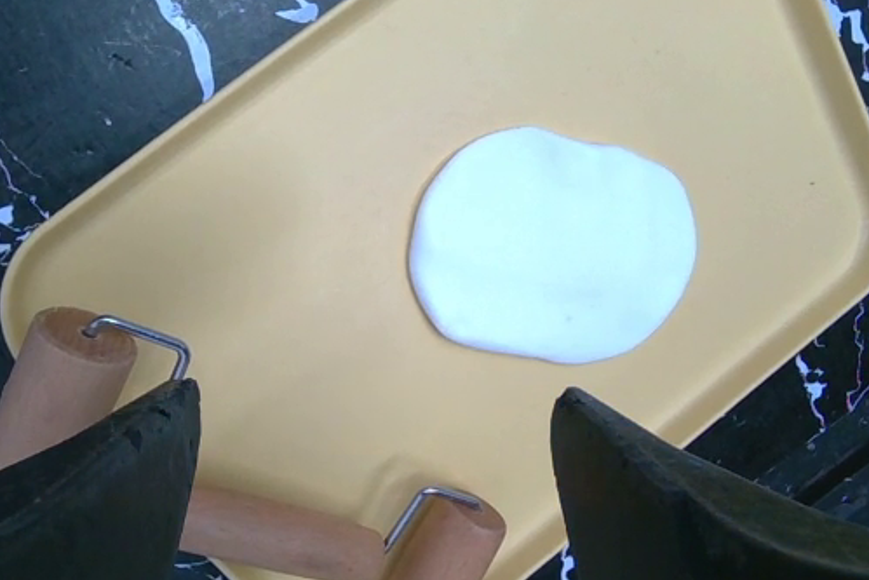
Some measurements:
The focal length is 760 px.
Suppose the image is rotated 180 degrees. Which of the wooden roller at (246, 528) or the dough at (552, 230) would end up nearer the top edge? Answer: the wooden roller
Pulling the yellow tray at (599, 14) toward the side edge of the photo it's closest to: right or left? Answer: right
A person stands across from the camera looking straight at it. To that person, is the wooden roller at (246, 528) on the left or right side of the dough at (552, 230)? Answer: right
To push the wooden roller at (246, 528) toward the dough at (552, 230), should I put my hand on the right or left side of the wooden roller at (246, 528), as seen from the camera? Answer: left
